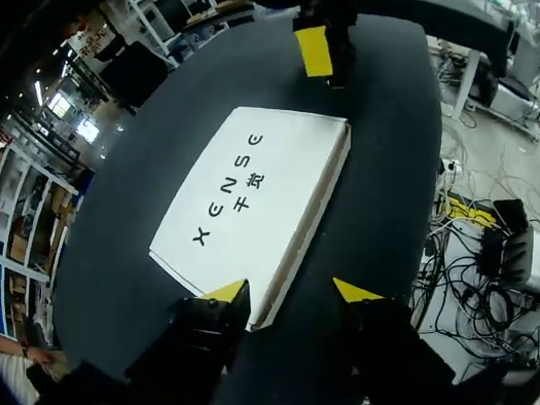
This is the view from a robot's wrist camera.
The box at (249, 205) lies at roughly 191 mm from the camera.
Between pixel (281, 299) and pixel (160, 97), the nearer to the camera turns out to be pixel (281, 299).
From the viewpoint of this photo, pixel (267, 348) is 166 mm away.
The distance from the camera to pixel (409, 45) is 282 mm.
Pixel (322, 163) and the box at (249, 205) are 73 mm apart.
